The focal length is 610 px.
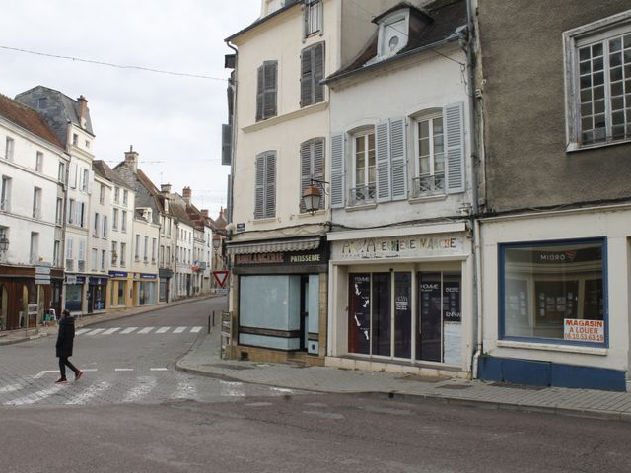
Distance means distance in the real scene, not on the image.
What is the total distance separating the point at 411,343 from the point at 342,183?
4.07m

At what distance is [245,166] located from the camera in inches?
702

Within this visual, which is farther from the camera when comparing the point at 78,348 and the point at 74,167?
the point at 74,167

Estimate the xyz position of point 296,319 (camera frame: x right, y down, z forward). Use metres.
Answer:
(-0.50, 2.17, 15.94)

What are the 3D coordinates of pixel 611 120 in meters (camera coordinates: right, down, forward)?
(4.89, -1.91, 10.08)

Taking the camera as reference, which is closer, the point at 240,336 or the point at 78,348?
the point at 240,336

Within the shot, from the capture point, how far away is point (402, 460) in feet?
20.0

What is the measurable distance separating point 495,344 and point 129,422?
261 inches

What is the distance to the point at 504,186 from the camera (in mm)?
11322

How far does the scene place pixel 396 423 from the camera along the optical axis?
8.15 m

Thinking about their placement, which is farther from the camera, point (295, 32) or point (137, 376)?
point (295, 32)

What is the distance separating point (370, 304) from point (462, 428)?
6.63 m

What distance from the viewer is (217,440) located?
7072 millimetres

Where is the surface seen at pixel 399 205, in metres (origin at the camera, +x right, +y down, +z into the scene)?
(1.82, -0.67, 13.19)

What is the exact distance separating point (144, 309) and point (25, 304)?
15.6 m

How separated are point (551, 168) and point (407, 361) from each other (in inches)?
200

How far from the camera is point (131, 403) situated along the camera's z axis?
999 centimetres

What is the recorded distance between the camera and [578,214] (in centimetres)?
1021

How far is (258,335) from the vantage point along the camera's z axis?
663 inches

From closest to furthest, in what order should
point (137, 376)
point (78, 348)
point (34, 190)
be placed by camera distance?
point (137, 376), point (78, 348), point (34, 190)

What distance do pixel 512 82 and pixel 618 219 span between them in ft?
10.6

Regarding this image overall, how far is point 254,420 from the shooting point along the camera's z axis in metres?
8.38

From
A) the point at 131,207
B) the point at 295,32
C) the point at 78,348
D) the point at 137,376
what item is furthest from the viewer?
the point at 131,207
